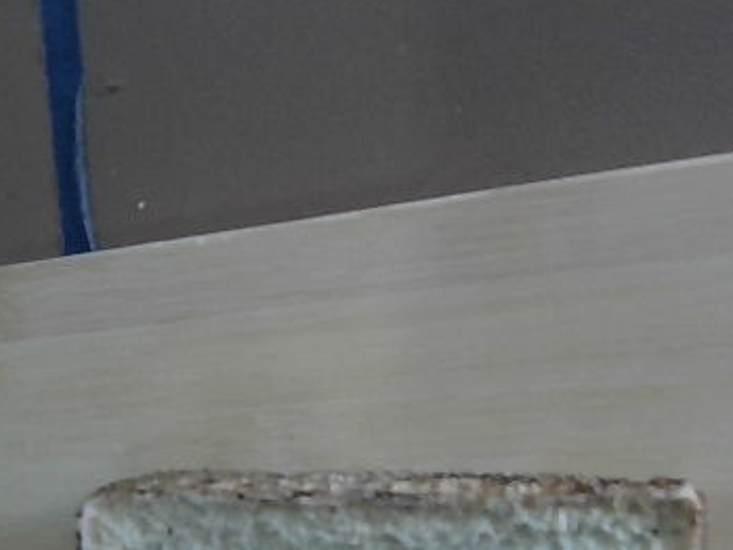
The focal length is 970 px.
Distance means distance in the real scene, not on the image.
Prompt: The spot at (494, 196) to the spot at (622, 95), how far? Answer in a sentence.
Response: The 3D distance between the spot at (494, 196) and the spot at (622, 95) comes to 3.1 cm.

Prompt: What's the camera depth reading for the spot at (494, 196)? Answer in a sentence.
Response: Along the camera's viewing axis, the spot at (494, 196) is 17.1 cm out.

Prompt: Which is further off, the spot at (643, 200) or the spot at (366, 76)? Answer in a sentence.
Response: Checking the spot at (643, 200) against the spot at (366, 76), the farther from the camera turns out to be the spot at (366, 76).

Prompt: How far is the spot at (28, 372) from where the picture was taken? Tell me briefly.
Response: The depth at the spot at (28, 372) is 20.5 cm.

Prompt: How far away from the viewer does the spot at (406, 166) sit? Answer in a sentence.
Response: Seen from the camera, the spot at (406, 166) lies at a depth of 19.2 cm.

